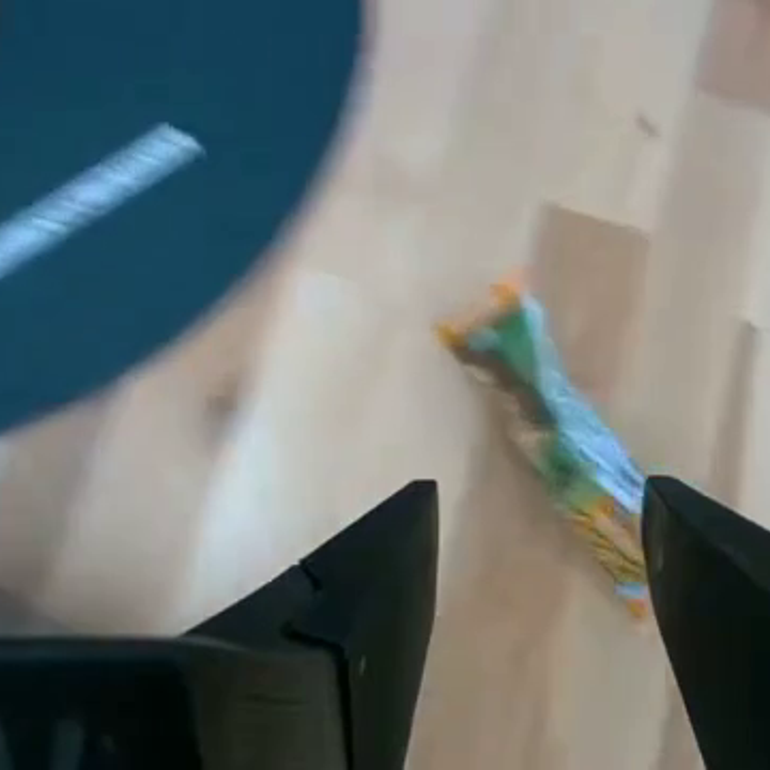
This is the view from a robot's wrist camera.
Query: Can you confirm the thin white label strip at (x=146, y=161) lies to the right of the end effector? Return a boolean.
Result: False
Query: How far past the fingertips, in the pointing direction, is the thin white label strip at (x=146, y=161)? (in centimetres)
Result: 19.3 cm ahead.
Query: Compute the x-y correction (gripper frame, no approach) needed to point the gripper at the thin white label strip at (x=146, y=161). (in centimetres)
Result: It's 14.5 cm left and 4.8 cm up in the gripper's frame.
